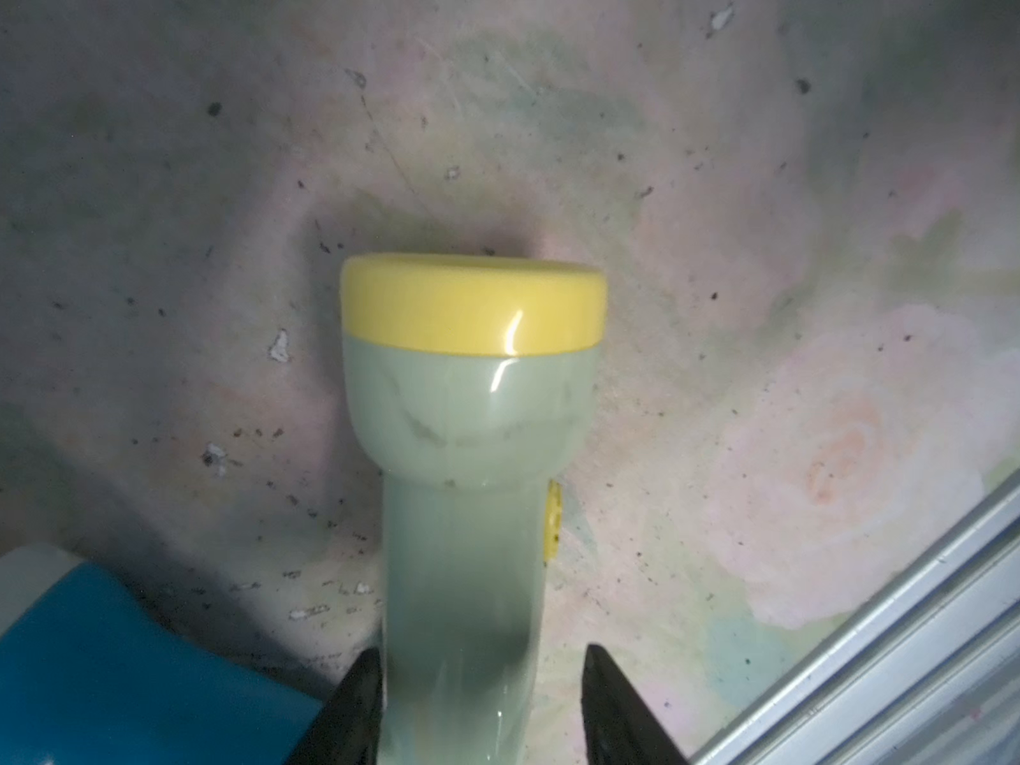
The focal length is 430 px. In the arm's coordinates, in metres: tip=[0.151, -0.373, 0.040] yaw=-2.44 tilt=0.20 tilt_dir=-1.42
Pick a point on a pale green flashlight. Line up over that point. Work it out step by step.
Pale green flashlight: pixel (467, 410)
Spot straight below the gripper: (472, 571)
Offset right in the picture ≈ -0.003 m
Offset up in the picture ≈ 0.058 m
Picture right, in the arm's axes = (cos(yaw), sin(yaw)) = (cos(-2.44), sin(-2.44)) = (-0.764, -0.645)
Picture up, in the arm's axes = (-sin(yaw), cos(yaw)) = (0.645, -0.764)
Move = offset right * picture right + offset up * picture up = -0.003 * (-0.764, -0.645) + 0.058 * (0.645, -0.764) = (0.040, -0.042) m
New position = tip + move = (0.151, -0.373) + (0.040, -0.042) = (0.191, -0.415) m
Distance to move = sqrt(0.040^2 + (-0.042)^2) = 0.058 m
Lined up to begin with (within 0.02 m)? 0.058 >= 0.02, so no
